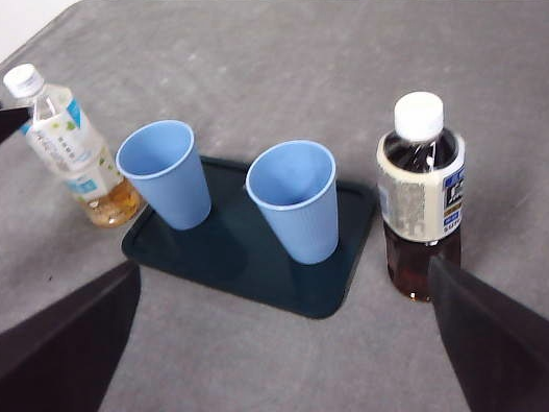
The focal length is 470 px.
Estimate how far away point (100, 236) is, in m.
0.558
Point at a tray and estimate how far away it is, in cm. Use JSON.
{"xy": [232, 255], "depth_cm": 49.8}
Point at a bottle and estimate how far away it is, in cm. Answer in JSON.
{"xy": [420, 155], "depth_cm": 31.4}
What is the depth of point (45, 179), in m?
0.647
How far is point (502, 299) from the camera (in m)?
0.096
